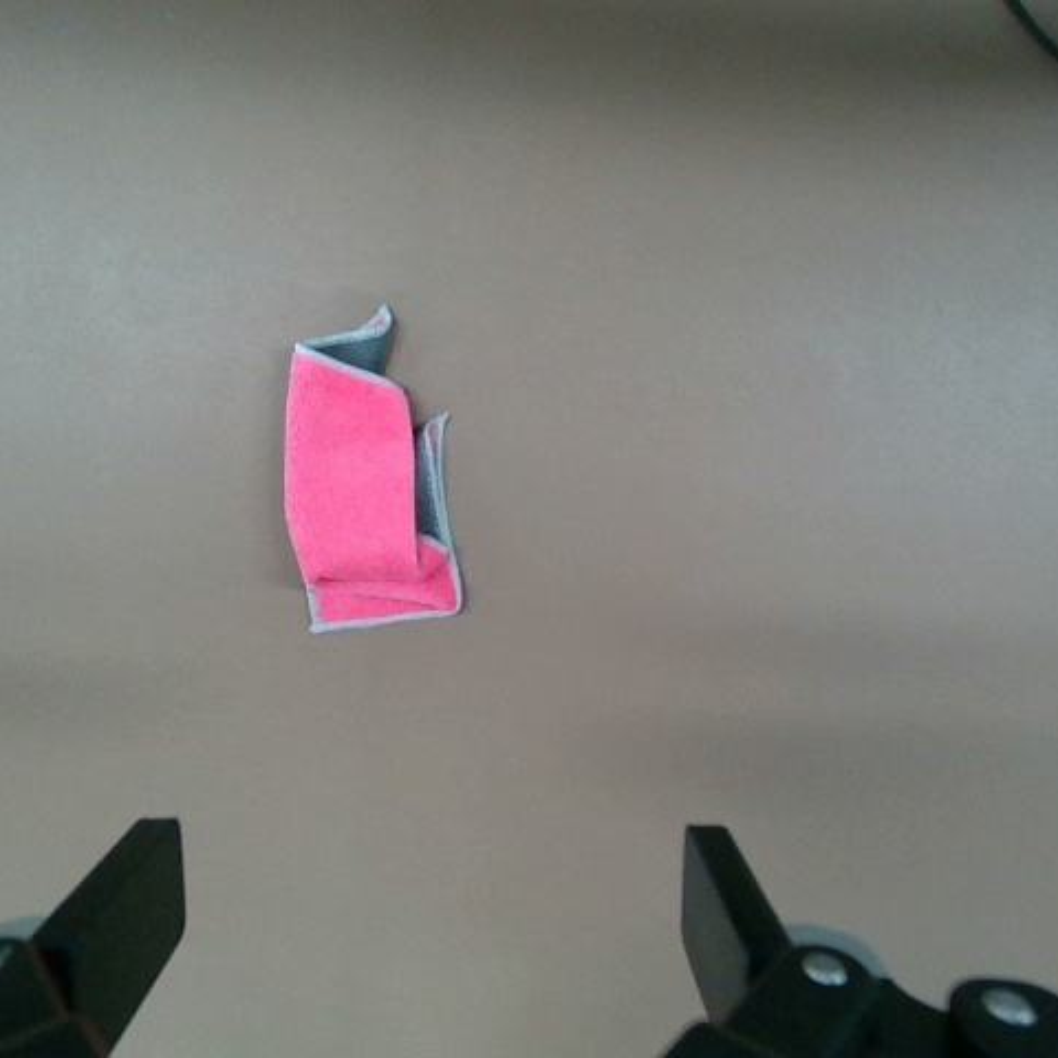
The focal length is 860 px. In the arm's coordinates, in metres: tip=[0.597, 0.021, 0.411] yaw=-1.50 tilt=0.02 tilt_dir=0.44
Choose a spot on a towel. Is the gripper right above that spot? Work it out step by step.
Towel: pixel (366, 501)
Where the gripper would land: (480, 563)
Error right in the image: about -0.071 m
Error up in the image: about 0.044 m
Image right, in the arm's axes = (cos(yaw), sin(yaw)) = (cos(-1.50), sin(-1.50)) = (0.071, -0.997)
Image up, in the arm's axes = (-sin(yaw), cos(yaw)) = (0.997, 0.071)
Move = error right * image right + error up * image up = -0.071 * (0.071, -0.997) + 0.044 * (0.997, 0.071) = (0.039, 0.074) m
Target = tip + move = (0.597, 0.021) + (0.039, 0.074) = (0.636, 0.095) m
Distance to move = sqrt(0.039^2 + 0.074^2) = 0.084 m
Lined up (within 0.02 m)? 0.084 >= 0.02, so no
